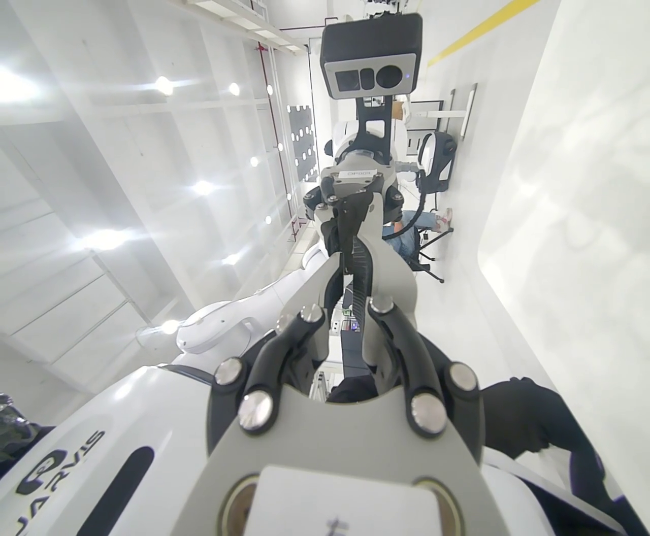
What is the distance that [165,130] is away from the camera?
367.2 cm

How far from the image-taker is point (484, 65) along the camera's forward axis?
6.726 feet

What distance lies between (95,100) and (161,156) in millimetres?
880

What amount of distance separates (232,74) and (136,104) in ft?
7.76

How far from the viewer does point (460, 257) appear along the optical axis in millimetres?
2447

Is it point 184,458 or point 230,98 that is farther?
point 230,98

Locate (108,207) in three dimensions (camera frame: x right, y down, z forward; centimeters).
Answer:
(-334.4, -60.9, 320.3)

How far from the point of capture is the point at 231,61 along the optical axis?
485.9 cm

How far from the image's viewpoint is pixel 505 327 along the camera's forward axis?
5.375ft

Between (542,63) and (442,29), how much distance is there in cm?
420.0

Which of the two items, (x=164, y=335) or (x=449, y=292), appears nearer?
(x=449, y=292)

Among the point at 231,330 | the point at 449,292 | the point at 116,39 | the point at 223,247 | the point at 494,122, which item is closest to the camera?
the point at 231,330

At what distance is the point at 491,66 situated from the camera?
6.285ft

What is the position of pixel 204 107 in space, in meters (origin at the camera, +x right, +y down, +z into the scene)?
(-2.636, -2.707, 4.262)

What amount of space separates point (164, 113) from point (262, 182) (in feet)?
7.85

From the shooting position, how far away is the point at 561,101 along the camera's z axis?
298mm

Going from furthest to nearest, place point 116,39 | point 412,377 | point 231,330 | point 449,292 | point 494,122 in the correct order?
point 116,39
point 449,292
point 494,122
point 231,330
point 412,377

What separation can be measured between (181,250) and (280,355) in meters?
4.68

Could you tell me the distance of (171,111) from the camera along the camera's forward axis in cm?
371.5

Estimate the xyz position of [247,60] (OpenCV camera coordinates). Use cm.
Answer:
(-229.5, -449.6, 534.4)

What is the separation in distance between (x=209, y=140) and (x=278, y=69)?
3574 mm

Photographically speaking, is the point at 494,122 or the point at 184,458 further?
the point at 494,122

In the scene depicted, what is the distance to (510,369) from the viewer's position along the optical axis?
1.56 m
